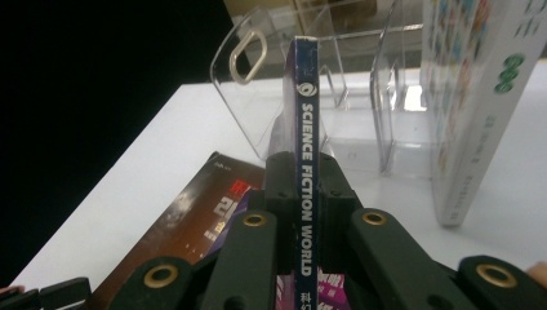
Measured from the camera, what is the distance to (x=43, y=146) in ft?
3.492

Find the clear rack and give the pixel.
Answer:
(336, 84)

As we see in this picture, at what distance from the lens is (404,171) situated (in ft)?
0.942

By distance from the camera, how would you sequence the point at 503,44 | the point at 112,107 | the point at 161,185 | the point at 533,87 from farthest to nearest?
the point at 112,107
the point at 161,185
the point at 533,87
the point at 503,44

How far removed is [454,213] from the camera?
0.726ft

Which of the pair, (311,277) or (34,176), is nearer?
(311,277)

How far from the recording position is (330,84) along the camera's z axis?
1.301 ft

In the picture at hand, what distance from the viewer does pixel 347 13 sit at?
5.824 ft

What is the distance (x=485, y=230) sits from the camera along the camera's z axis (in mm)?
227

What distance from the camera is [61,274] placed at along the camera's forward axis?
14.69 inches

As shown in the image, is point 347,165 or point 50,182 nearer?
point 347,165

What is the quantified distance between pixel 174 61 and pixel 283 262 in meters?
1.661

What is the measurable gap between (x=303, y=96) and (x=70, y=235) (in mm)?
482

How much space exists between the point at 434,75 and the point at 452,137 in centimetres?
10.7

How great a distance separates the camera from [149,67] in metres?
1.416

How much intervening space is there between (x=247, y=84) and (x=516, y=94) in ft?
0.874

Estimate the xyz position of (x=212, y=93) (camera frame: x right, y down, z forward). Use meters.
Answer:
(-0.120, -0.122, 0.553)

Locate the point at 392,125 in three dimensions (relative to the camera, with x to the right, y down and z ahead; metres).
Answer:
(0.141, -0.035, 0.330)
